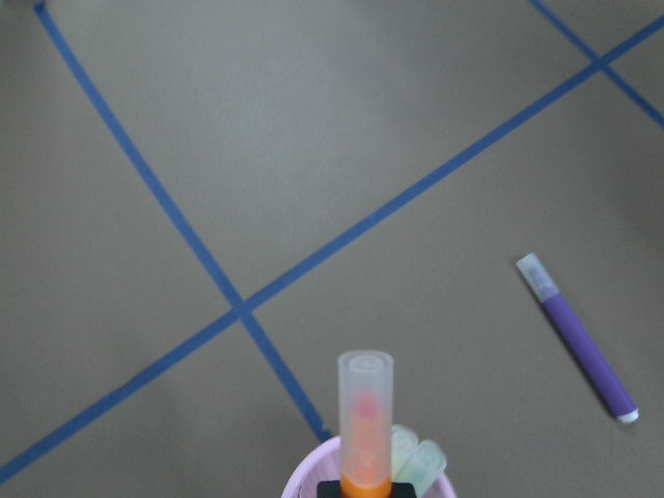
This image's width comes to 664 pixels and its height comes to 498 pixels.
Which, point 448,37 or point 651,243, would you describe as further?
point 448,37

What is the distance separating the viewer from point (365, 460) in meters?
0.152

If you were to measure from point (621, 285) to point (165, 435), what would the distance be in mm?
358

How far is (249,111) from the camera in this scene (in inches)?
16.43

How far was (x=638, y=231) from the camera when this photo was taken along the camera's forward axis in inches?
15.35

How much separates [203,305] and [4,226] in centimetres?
17.3

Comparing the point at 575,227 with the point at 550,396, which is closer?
the point at 550,396

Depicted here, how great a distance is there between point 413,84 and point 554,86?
0.420 feet

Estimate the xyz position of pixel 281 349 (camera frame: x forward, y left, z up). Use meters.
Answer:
(0.353, 0.037, -0.072)

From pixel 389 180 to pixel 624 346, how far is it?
0.716 ft

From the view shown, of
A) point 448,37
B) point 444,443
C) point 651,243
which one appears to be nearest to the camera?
point 444,443

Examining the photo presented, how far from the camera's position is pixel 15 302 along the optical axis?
0.359m

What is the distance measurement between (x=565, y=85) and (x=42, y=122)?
0.461 metres

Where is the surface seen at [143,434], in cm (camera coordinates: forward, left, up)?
(33.2, 13.0, -12.6)

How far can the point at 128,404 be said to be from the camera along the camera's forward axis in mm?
338

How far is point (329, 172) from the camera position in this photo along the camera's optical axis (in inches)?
15.76

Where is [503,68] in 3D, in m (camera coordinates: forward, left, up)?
(0.439, -0.156, 0.166)

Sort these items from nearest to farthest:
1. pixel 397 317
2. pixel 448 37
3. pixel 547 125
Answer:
1. pixel 397 317
2. pixel 547 125
3. pixel 448 37

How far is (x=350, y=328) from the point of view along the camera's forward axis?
1.177 feet

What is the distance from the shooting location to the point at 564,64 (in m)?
0.442

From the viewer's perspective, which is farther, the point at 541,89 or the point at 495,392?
the point at 541,89

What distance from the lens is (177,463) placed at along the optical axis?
327 millimetres

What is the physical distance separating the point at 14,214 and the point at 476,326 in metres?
0.372
